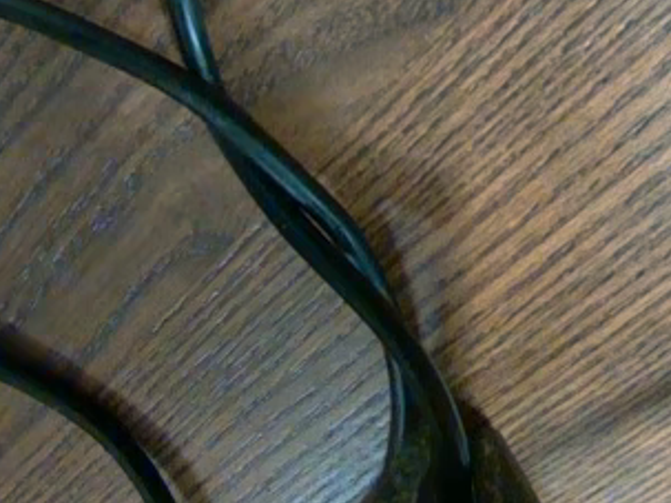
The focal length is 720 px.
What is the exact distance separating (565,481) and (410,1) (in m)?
0.066

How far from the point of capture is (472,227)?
85 millimetres

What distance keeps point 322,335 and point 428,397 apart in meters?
0.016

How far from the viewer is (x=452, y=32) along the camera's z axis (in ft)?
0.252

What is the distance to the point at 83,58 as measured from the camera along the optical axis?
0.301ft

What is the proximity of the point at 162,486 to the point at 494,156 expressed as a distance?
71mm

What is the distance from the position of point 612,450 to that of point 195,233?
6.1 cm

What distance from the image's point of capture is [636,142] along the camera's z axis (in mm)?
75

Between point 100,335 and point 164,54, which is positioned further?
point 100,335

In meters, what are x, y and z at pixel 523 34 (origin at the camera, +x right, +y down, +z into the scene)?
(0.020, -0.024, 0.074)

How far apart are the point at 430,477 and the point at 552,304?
0.083ft

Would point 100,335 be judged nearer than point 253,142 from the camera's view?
No

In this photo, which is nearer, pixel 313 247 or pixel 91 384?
pixel 313 247

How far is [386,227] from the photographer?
8.8 centimetres

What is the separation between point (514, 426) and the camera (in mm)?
94

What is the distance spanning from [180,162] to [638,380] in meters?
0.063

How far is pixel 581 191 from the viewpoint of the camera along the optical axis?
0.260 ft

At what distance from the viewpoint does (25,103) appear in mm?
97

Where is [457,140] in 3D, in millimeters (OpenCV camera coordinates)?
(14, -13, 81)

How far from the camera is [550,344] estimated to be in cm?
8.8

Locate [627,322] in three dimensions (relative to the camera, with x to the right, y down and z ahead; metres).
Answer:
(0.036, 0.009, 0.084)
